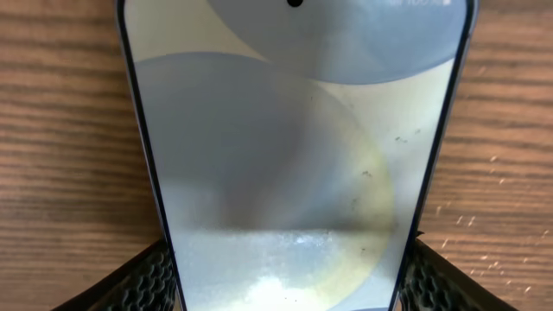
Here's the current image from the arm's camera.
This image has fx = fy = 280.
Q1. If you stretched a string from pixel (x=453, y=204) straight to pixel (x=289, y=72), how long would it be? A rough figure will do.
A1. 68 mm.

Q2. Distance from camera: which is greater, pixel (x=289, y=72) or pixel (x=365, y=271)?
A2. Pixel (x=365, y=271).

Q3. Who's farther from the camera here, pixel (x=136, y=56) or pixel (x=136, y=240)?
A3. Pixel (x=136, y=240).

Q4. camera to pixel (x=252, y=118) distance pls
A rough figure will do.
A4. 71 mm.

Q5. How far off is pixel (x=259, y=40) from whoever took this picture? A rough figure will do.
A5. 63 mm.

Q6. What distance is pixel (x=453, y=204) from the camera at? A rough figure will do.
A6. 89 mm.

